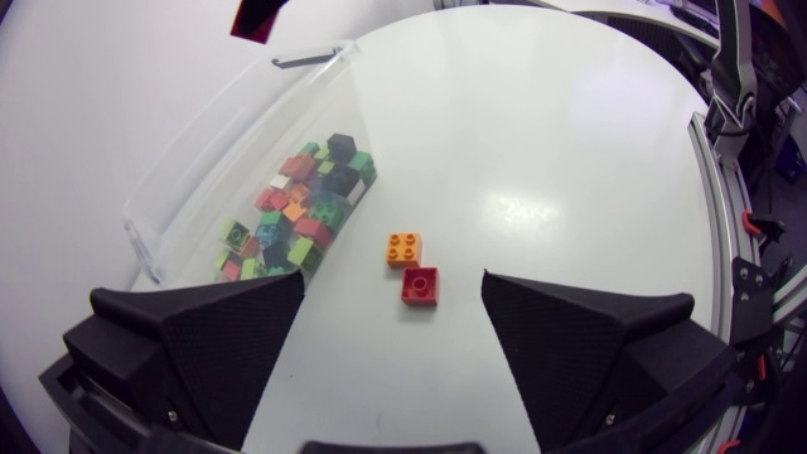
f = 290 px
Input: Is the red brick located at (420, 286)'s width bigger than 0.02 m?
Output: yes
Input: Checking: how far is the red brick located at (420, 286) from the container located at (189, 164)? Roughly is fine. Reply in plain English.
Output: Around 0.30 m.
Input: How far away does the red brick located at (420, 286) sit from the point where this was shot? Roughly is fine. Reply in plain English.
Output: I'd estimate 0.26 m.
